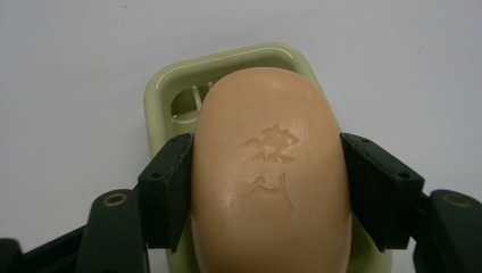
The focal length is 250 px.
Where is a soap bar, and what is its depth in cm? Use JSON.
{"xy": [272, 212], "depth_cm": 7.2}
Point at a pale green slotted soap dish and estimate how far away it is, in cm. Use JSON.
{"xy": [180, 84], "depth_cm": 12.7}
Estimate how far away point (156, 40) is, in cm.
17.1
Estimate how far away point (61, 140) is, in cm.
14.5
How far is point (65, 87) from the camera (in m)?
0.16
